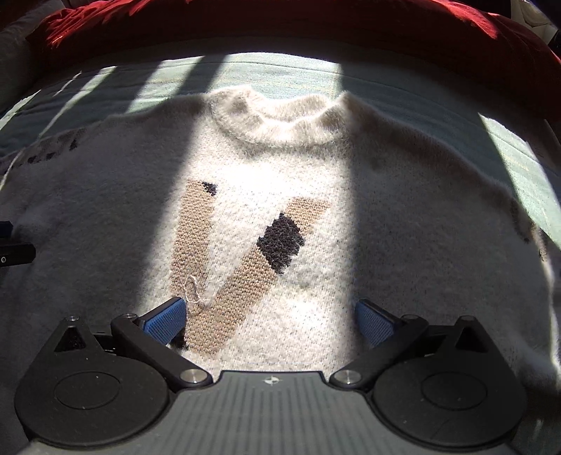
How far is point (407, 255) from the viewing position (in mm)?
159

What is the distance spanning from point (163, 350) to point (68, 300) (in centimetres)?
14.8

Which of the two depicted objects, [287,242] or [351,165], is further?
[351,165]

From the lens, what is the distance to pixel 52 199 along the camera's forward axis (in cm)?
19.6

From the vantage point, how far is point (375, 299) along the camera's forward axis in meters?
0.15

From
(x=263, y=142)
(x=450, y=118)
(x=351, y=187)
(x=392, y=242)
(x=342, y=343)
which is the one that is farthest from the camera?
(x=450, y=118)

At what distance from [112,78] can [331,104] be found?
443mm

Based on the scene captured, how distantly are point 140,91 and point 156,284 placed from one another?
13.17 inches

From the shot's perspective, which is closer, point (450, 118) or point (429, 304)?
point (429, 304)

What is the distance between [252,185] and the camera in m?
0.20

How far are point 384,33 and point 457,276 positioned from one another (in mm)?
474

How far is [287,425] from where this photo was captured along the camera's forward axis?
0.04m

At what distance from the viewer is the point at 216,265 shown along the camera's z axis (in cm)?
16.5

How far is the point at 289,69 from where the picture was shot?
0.31m

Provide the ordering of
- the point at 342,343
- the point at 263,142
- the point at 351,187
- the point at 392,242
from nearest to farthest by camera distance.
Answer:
the point at 342,343 → the point at 392,242 → the point at 351,187 → the point at 263,142

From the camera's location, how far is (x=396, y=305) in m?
0.14

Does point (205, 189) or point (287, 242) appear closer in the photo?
point (287, 242)

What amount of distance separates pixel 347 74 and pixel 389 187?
0.23m

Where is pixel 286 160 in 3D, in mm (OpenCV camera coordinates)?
(12, -66, 208)

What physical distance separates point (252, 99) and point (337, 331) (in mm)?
235

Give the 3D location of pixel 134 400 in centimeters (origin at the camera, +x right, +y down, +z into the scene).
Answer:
(-3.0, 3.5, 4.4)

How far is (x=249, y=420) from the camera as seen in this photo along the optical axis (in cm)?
4.4

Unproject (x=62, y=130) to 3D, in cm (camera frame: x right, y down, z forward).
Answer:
(-34.3, -18.2, 29.9)
